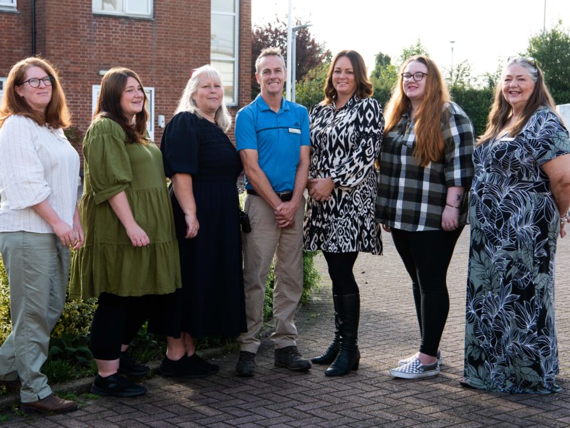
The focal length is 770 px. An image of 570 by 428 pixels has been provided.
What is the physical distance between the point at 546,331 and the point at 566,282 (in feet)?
13.7

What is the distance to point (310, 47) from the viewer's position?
4287 centimetres

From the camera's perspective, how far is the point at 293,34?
30.9m

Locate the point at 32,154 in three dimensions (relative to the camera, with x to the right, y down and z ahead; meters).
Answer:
(-1.42, -0.34, 4.36)

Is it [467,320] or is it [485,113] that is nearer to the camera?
[467,320]

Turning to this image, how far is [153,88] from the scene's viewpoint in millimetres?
22404

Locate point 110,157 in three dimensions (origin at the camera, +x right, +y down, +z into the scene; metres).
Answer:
(-1.07, -0.34, 4.73)

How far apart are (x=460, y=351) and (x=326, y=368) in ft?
3.75

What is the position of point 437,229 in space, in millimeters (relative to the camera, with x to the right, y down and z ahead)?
(1019, 105, 5209)

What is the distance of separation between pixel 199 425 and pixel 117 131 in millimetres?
1837

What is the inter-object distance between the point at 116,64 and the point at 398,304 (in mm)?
15851

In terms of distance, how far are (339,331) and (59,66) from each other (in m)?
17.4

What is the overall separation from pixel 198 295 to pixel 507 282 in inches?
80.7

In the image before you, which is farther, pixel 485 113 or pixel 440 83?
pixel 485 113

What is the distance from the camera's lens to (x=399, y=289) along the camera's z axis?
8.58 metres

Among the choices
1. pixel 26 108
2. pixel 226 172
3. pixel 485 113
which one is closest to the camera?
pixel 26 108

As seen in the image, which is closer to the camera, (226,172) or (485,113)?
(226,172)

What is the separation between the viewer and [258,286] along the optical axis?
555cm

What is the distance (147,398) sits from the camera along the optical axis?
491 centimetres

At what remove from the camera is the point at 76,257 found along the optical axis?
4990mm

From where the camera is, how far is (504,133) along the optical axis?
5.07 metres

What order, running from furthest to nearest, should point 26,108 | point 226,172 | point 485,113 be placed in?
point 485,113 > point 226,172 > point 26,108

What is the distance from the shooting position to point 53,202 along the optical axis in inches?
178
